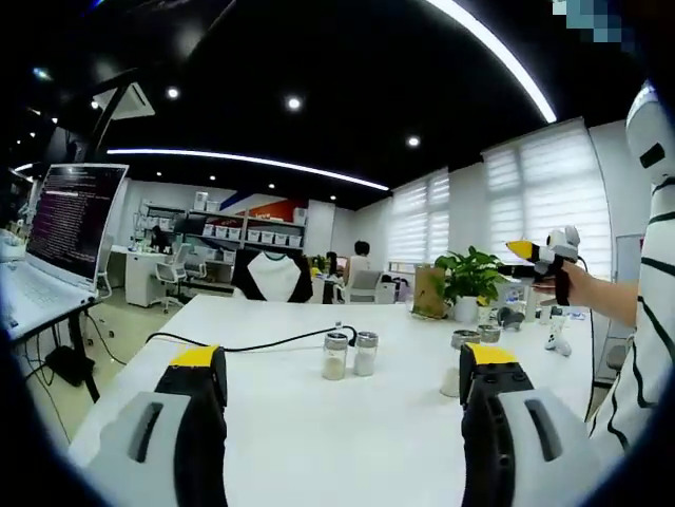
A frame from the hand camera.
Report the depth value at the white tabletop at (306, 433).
0.7 ft

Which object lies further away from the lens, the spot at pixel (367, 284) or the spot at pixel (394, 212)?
the spot at pixel (394, 212)

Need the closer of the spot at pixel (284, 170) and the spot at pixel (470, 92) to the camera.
the spot at pixel (470, 92)

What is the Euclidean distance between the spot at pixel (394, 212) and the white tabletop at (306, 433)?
15.1 ft

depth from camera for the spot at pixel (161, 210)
12.8 ft

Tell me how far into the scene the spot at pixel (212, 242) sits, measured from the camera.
14.9 ft

